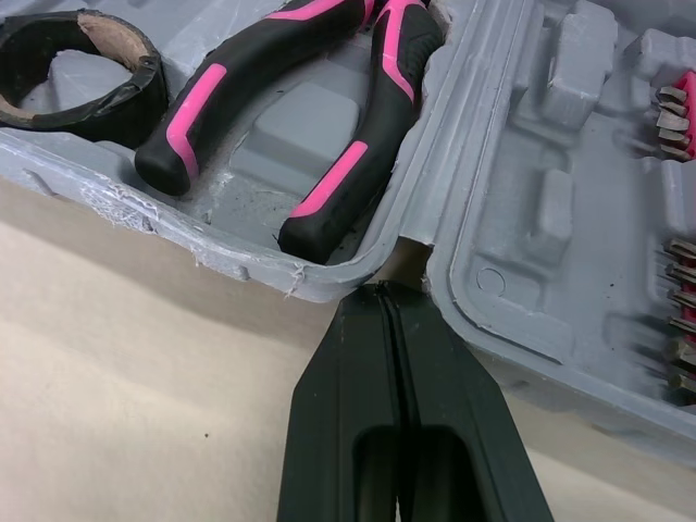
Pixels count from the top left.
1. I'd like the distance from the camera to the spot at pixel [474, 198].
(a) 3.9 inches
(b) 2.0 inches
a
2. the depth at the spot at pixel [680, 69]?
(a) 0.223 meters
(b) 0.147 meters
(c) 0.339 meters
b
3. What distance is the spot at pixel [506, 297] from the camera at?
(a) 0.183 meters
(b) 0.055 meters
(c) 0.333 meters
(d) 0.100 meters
d
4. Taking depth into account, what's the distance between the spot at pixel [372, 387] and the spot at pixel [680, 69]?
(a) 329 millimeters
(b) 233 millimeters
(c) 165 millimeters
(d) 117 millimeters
c
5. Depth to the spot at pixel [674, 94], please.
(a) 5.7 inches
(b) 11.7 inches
a
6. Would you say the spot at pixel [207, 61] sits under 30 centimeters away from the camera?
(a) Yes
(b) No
a
